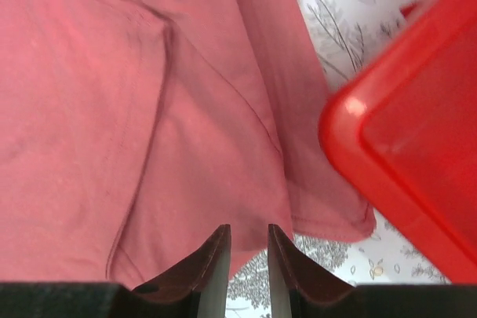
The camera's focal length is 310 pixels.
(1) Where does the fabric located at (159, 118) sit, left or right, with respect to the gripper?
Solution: Left.
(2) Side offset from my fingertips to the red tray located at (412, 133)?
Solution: Right by 9.9 centimeters.
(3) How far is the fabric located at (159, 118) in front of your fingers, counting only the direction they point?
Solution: 7.3 centimeters.
